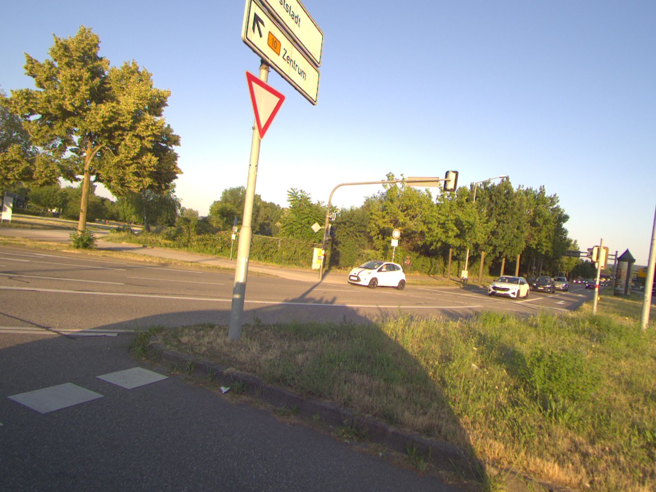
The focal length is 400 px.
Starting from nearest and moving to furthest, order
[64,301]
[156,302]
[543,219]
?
1. [64,301]
2. [156,302]
3. [543,219]

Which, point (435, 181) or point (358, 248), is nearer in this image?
point (435, 181)

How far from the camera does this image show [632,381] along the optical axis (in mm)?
5572

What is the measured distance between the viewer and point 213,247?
3250 cm

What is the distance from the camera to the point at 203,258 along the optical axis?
85.2 ft

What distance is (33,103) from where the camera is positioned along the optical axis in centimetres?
1985

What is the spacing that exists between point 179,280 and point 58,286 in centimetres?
487

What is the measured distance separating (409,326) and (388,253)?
27.8 m

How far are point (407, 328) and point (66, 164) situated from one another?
2116 cm

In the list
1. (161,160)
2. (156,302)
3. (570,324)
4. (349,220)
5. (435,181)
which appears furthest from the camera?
(349,220)

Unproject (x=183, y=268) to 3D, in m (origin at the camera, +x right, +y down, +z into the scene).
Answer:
(-6.85, 1.05, 19.58)

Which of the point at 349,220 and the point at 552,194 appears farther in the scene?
the point at 552,194

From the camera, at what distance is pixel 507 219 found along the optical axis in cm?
3988

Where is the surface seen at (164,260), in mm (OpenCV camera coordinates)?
(-8563, 743, 21777)

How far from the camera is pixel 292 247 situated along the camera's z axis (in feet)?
102

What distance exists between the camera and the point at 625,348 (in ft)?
24.6

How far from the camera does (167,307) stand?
27.5 feet

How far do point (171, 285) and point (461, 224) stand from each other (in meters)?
26.3

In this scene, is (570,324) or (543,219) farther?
(543,219)

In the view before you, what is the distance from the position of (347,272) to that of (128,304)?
23.2 meters

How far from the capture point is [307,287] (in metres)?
17.5

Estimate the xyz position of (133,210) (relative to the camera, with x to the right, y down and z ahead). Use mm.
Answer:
(-24323, -4251, 52368)

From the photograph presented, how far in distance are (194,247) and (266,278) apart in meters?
15.6
